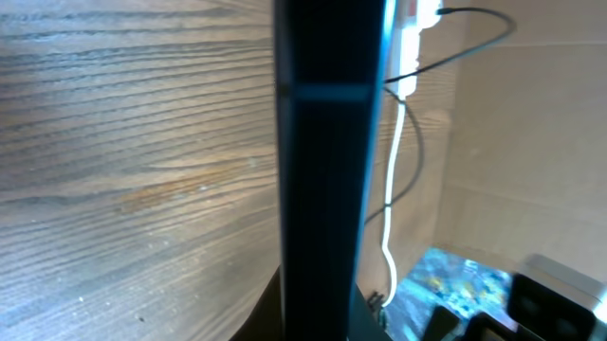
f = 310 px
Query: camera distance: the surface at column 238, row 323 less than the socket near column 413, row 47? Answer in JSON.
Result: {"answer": true}
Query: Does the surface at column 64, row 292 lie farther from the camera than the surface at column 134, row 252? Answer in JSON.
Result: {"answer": false}
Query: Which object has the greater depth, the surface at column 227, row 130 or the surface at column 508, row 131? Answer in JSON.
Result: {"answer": "surface at column 508, row 131"}
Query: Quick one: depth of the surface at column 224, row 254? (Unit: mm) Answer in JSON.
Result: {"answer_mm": 303}
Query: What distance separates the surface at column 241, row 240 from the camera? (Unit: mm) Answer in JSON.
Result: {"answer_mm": 317}
